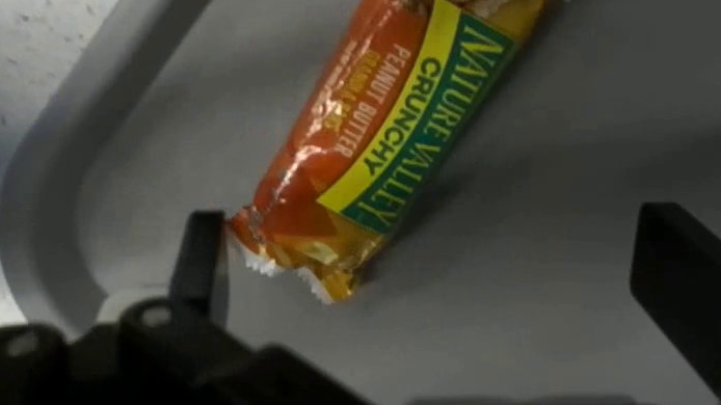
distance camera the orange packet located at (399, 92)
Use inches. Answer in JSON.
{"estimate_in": 8}
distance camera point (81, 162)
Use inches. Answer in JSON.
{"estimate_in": 9}
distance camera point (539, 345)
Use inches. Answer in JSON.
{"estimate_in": 11}
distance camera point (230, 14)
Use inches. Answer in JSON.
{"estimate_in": 9}
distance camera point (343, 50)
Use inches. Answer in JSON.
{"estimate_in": 8}
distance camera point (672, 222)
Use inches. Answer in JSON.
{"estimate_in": 6}
